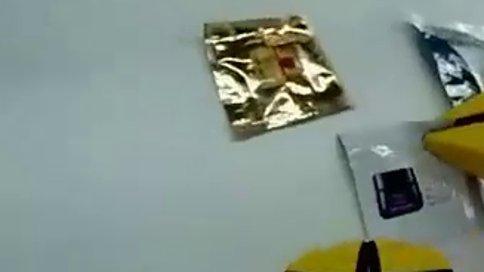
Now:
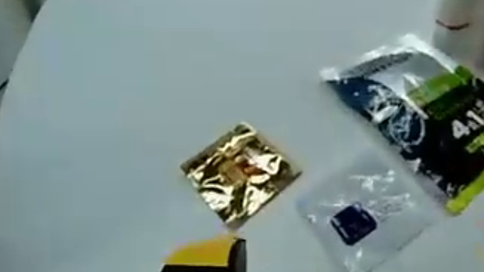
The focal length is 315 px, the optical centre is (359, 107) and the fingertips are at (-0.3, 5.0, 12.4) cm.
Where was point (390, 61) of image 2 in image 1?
[473, 42]
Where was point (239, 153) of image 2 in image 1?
[285, 47]
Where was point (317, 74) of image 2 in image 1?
[401, 14]
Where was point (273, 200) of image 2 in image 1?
[308, 122]
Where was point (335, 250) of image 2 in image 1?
[367, 217]
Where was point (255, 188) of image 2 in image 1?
[290, 98]
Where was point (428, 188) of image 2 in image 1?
[477, 191]
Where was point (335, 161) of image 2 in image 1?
[394, 113]
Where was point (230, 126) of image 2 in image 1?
[283, 13]
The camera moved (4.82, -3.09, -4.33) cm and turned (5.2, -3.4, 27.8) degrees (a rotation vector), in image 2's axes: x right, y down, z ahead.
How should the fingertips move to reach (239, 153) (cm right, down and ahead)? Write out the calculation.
Same point in image 1: (285, 47)
Lens distortion: too large to triangulate
Depth: about 21.0 cm
Right of the camera: about -8.5 cm
Down from the camera: about 3.3 cm
From the fingertips = (right, down, depth) - fingertips = (-8.5, 3.3, 21.0) - (-0.3, 5.0, 12.4) = (-8.2, -1.7, 8.6) cm
If I closed now, would that point be between the fingertips? no
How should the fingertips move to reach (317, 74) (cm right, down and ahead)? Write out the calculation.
Same point in image 1: (401, 14)
Lens distortion: small
Corrected for the turn = (401, 14) rotated by (-5.2, 3.4, -27.8) degrees = (377, 30)
Shift in x = 377 - 317 = 60 px
Pixels from centre = 377 - 359 = 18 px
Depth = (focal length * move right - pixels from centre * move ahead) / shift = (315 * 4.82 - 18 * (-4.33)) / 60 = (1518.3 - (-77.94)) / 60 = 1596.24 / 60 = 26.6 cm
Right of the camera = (x - centre x) * depth / focal length = (317 - 359) * 26.6 / 315 = -3.5 cm
Down from the camera = (y - centre y) * depth / focal length = (74 - 107) * 26.6 / 315 = -2.8 cm
From the fingertips = (right, down, depth) - fingertips = (-3.5, -2.8, 26.6) - (-0.3, 5.0, 12.4) = (-3.2, -7.8, 14.2) cm
If I closed now, would that point be between the fingertips? no
